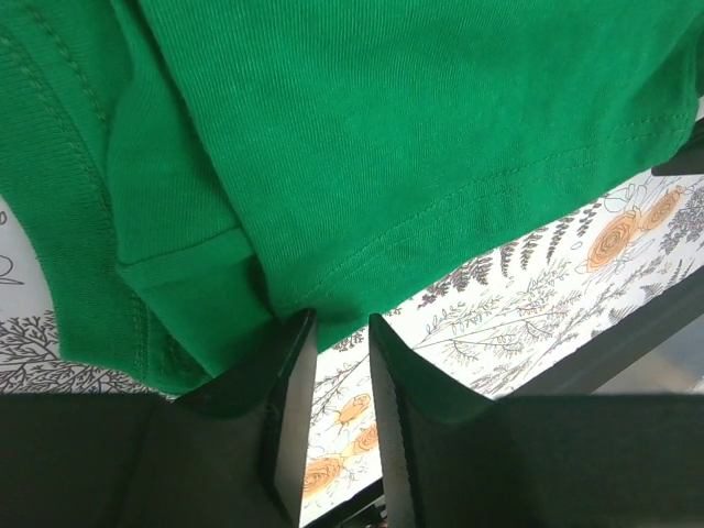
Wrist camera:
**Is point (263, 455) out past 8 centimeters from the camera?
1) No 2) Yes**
1)

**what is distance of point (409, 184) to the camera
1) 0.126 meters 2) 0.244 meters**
1)

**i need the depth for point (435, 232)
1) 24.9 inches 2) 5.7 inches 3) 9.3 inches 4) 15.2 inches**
2)

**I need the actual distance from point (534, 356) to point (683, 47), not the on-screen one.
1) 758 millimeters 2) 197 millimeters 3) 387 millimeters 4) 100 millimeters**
2)

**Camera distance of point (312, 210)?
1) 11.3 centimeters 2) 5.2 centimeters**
1)

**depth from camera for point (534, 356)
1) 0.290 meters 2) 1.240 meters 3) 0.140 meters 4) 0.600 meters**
1)

